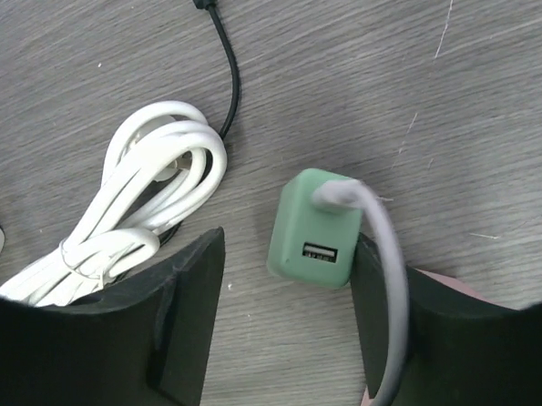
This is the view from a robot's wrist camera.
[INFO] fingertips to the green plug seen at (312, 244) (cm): 3
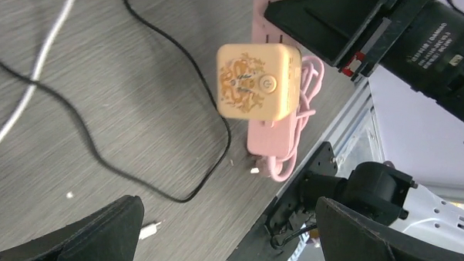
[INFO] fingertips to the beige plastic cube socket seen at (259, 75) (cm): 12
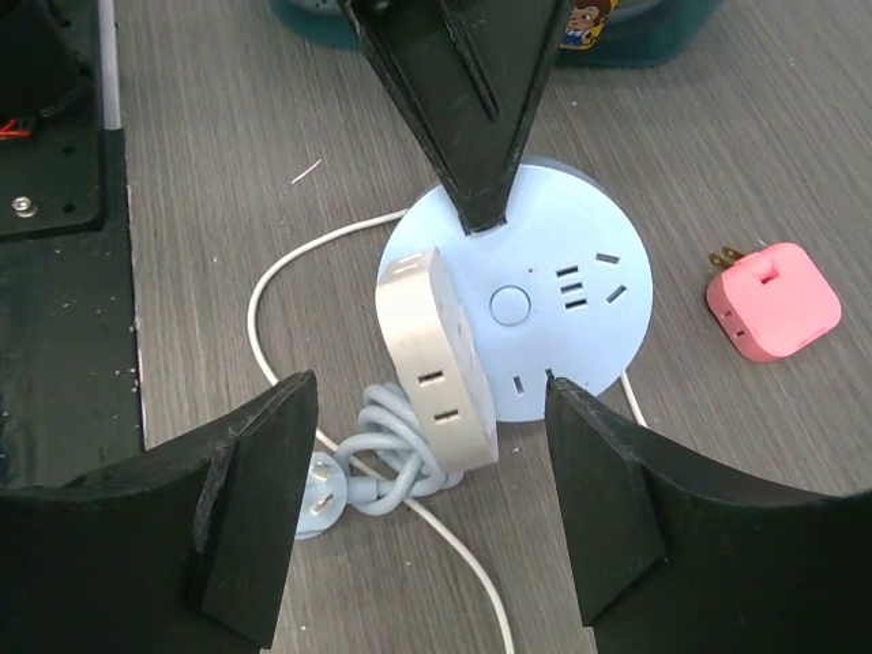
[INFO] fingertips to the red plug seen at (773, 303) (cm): 24
